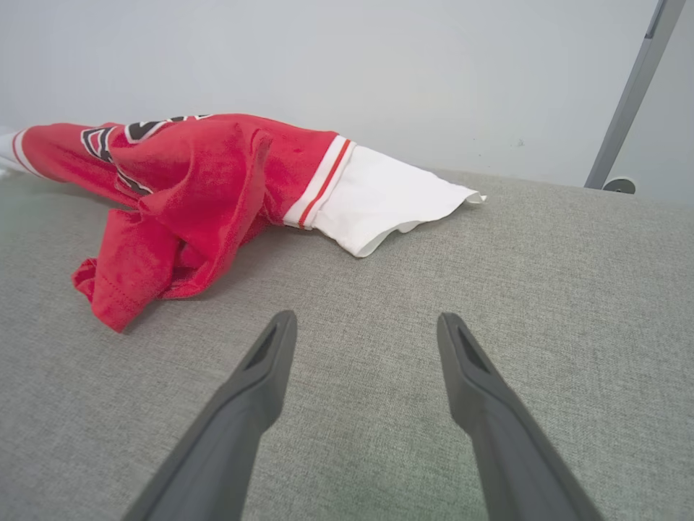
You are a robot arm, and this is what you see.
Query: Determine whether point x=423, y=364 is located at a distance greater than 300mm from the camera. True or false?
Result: False
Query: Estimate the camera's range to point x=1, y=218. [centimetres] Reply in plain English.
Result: Point x=1, y=218 is at a depth of 32.4cm.
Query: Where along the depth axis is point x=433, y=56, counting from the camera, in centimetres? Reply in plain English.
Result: Seen from the camera, point x=433, y=56 lies at a depth of 45.1cm.
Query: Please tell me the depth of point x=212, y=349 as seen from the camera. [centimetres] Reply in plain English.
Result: The distance between the lens and point x=212, y=349 is 20.0cm.
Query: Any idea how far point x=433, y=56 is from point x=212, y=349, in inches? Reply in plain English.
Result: The estimated distance from point x=212, y=349 to point x=433, y=56 is 17.3in.
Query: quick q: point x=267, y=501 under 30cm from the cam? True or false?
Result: True
